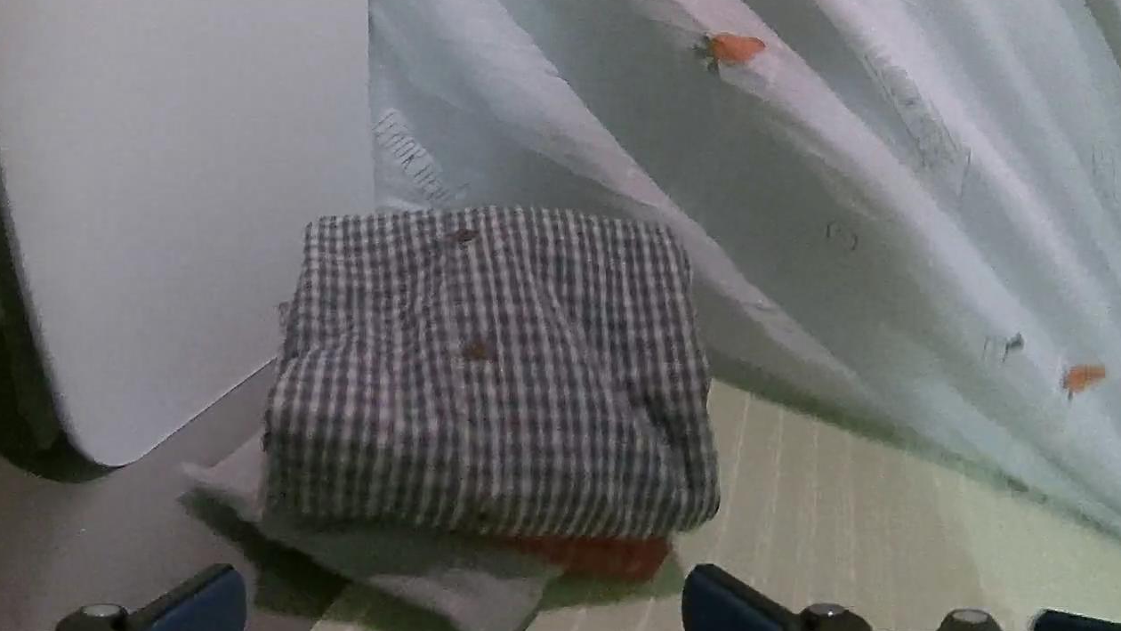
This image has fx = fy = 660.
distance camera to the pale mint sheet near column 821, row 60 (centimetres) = 40
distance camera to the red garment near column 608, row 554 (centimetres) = 35
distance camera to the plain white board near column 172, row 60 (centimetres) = 35
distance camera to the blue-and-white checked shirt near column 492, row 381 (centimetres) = 32
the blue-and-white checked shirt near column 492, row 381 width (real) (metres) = 0.23
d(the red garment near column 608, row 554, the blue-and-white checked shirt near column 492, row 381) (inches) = 5
